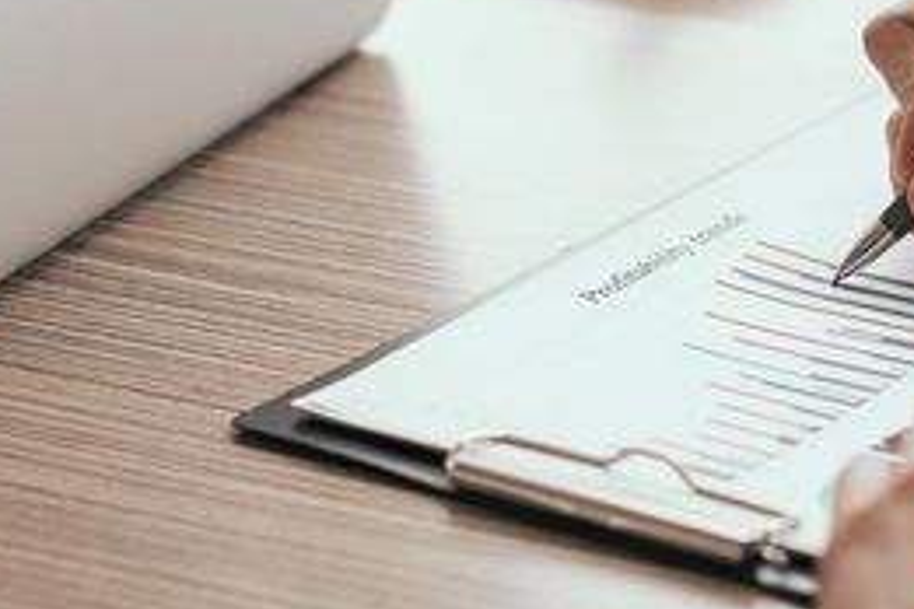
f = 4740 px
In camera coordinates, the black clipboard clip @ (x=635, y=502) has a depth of one hundred fourteen centimetres.
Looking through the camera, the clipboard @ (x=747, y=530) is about one hundred twelve centimetres away.
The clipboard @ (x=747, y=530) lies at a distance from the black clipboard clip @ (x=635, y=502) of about three centimetres.
